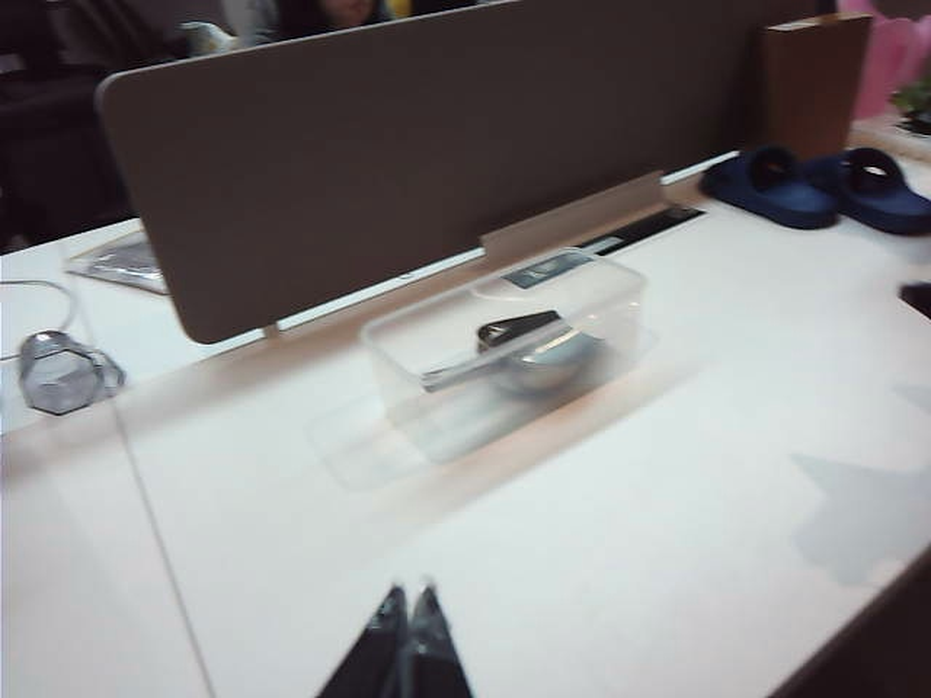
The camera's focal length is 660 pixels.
Query: Compute the depth of the box at x=499, y=349 in camera coordinates.
Options: 13.1cm | 59.5cm | 127.1cm | 27.9cm
Result: 59.5cm
Query: What's the real length of the box at x=499, y=349, longest dimension?
Options: 13.3cm | 2.9cm | 28.7cm | 6.2cm
Result: 28.7cm
